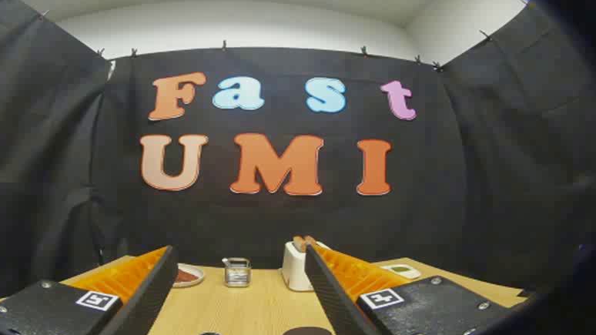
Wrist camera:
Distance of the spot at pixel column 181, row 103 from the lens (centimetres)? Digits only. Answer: 106
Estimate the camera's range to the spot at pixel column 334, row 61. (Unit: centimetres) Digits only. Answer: 121
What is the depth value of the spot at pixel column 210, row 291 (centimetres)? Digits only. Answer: 66
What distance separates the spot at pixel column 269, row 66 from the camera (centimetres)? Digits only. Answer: 116
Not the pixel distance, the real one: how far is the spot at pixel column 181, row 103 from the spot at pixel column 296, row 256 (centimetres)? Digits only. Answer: 92
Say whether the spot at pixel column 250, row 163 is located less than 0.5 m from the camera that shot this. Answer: no
